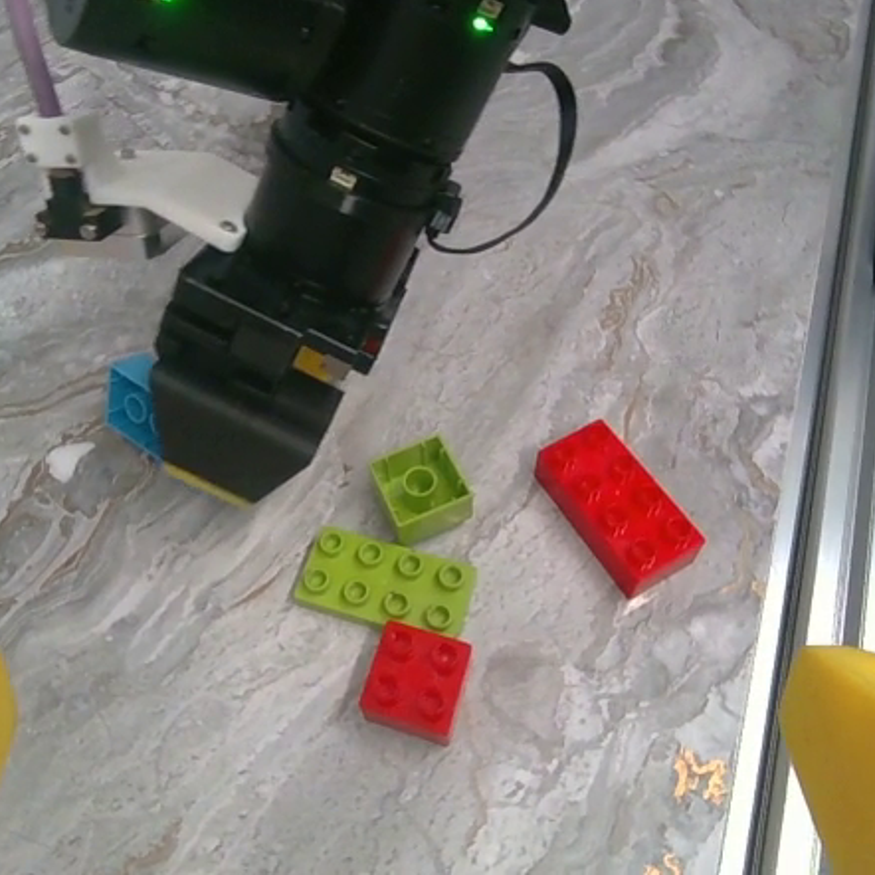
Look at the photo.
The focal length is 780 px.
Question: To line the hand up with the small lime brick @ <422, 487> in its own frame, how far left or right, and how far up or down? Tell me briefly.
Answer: Shift 1.2 centimeters to the right and 9.4 centimeters down.

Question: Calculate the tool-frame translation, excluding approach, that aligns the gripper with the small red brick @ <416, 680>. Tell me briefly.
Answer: Go 0.8 centimeters to the right and 12.8 centimeters down.

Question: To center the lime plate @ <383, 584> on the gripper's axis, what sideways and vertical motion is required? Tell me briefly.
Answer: It's 0.4 centimeters to the left and 11.7 centimeters down.

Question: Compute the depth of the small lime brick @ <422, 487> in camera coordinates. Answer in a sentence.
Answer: In this image, the depth of the small lime brick @ <422, 487> is roughly 31.1 centimeters.

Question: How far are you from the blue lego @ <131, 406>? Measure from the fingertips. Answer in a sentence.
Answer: From the fingertips, the distance to the blue lego @ <131, 406> comes to 26.2 centimeters.

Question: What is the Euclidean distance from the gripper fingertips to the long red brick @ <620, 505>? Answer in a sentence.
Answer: The long red brick @ <620, 505> sits 21.6 centimeters from the gripper's fingertips.

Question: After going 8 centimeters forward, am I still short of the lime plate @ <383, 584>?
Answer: Yes.

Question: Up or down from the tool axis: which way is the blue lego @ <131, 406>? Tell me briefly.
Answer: Go down.

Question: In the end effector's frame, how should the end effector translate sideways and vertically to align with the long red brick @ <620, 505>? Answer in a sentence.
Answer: It's 8.5 centimeters to the right and 8.9 centimeters down in the gripper's frame.

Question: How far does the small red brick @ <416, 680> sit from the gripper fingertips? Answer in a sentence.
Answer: Right now, the small red brick @ <416, 680> is 18.2 centimeters from the gripper tips.

